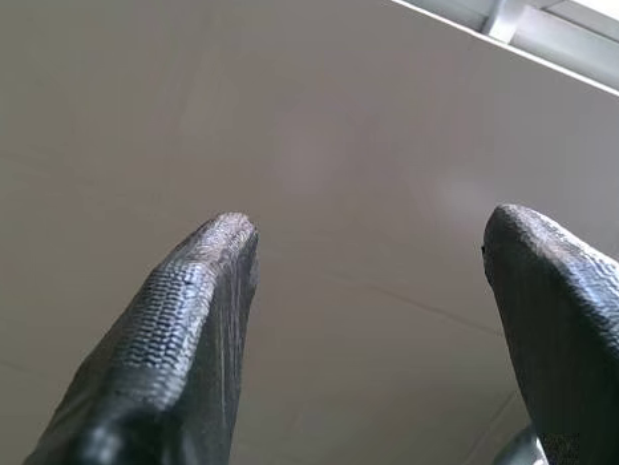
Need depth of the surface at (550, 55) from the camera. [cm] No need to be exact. 46 cm
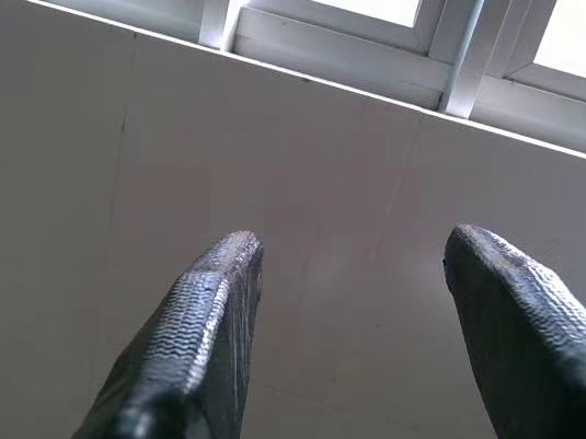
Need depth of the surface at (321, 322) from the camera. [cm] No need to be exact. 32 cm
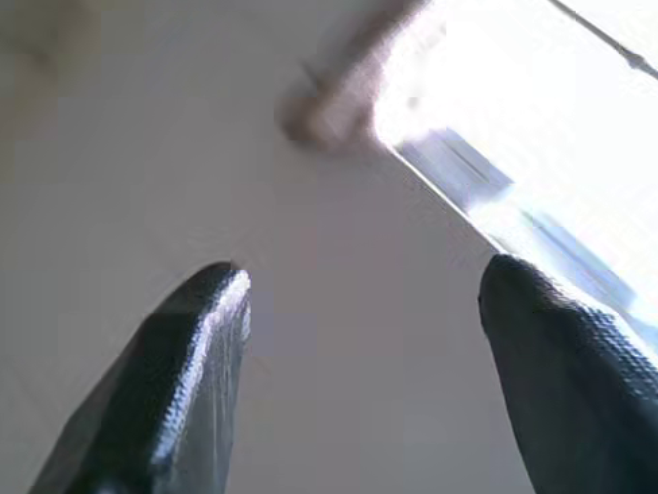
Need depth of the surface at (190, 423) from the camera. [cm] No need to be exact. 6 cm
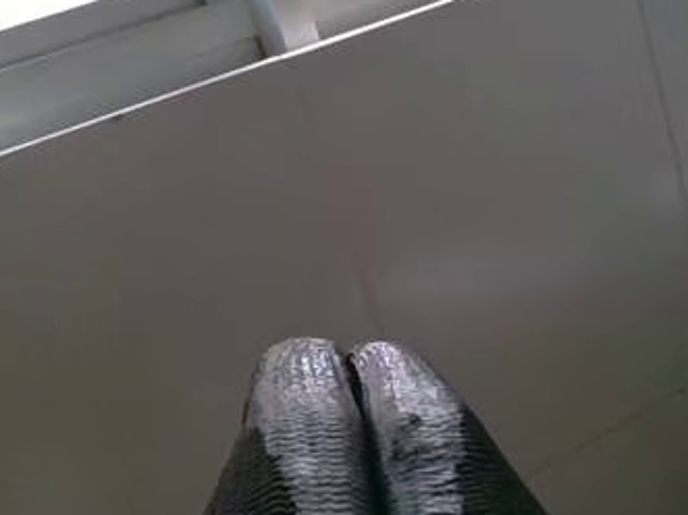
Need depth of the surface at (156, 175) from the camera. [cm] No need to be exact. 33 cm
